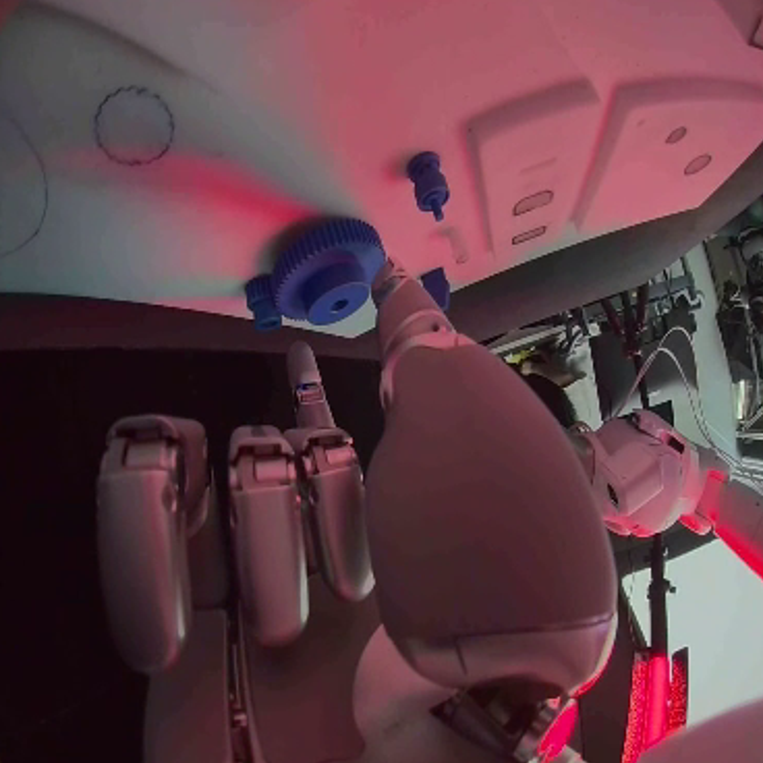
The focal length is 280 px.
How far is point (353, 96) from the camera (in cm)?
6.3
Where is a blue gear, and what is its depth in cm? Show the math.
Pixel: (326, 274)
Edges: (280, 311), (376, 235)
Span in pixels = sqrt((376 - 280)**2 + (311 - 235)**2) = 122 px
Real span ~ 5.7 cm
Distance = focal length * real span / span in pixels = 280 * 5.7 / 122 = 13.1 cm
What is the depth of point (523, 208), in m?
0.125
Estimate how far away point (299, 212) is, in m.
0.105
